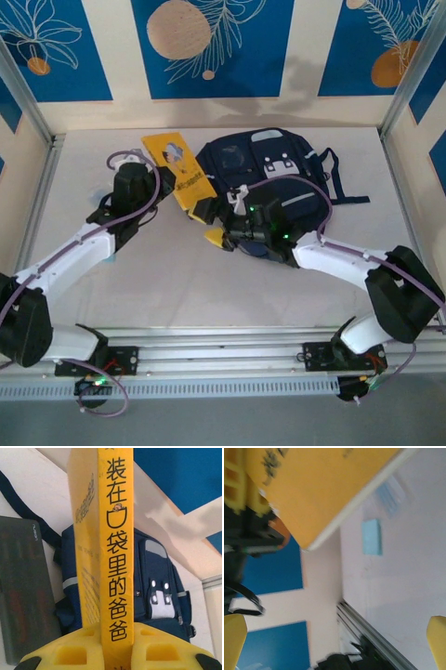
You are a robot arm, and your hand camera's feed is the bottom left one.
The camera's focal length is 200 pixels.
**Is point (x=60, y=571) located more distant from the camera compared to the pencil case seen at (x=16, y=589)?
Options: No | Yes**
Yes

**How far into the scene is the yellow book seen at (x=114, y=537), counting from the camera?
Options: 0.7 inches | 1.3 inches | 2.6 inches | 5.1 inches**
2.6 inches

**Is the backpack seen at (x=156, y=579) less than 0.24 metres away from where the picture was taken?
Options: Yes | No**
No

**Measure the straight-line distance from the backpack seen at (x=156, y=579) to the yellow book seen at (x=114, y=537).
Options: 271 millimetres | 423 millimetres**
423 millimetres

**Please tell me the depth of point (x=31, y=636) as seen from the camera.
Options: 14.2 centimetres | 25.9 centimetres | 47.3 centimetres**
25.9 centimetres

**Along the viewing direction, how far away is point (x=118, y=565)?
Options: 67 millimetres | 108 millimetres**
67 millimetres

